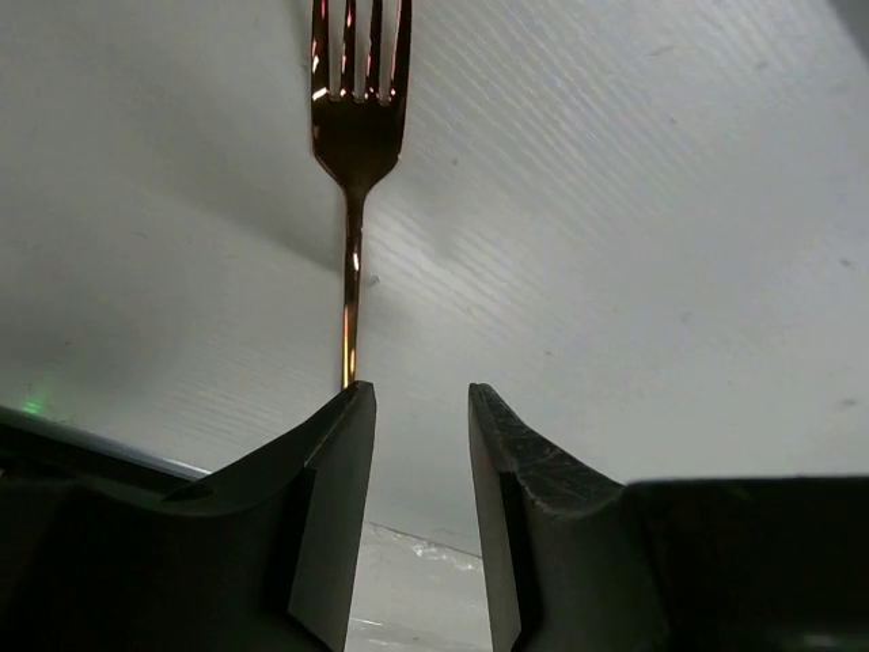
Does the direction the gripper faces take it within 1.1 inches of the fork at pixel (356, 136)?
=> no
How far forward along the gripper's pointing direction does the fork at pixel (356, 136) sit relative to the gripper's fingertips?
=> 42 millimetres
